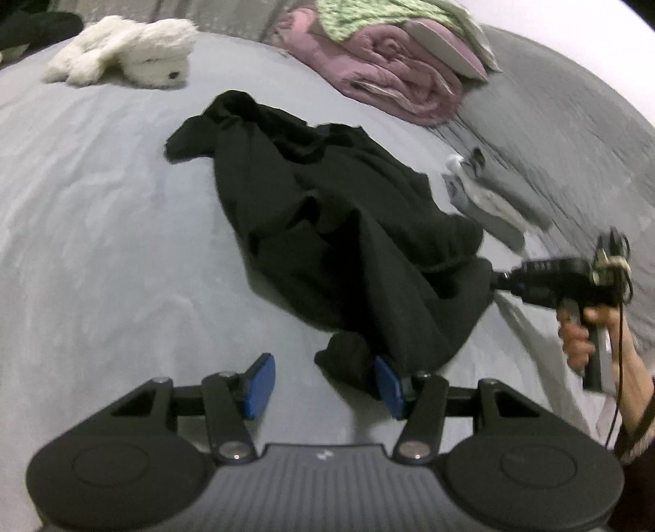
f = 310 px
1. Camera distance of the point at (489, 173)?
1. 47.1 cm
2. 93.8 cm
1
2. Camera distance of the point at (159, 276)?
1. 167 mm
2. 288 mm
1
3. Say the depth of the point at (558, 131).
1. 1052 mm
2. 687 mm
2
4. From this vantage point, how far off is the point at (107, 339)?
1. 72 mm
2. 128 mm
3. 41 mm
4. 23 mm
2
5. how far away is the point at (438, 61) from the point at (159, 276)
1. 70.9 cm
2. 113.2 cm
2
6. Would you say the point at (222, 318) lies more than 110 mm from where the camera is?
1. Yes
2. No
1
